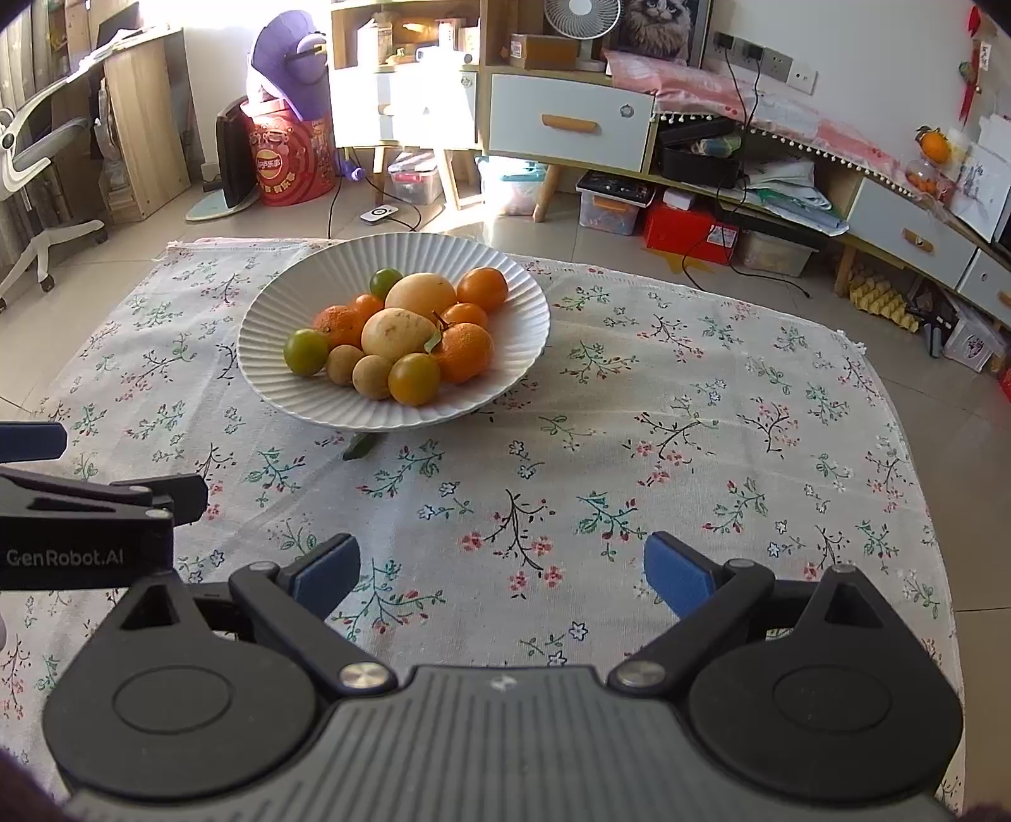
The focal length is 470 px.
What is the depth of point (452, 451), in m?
0.273
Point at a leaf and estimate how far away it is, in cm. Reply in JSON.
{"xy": [361, 446], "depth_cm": 27.7}
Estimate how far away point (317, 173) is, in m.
1.175
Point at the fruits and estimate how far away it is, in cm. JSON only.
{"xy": [399, 332], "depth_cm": 27.0}
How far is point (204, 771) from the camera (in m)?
0.033
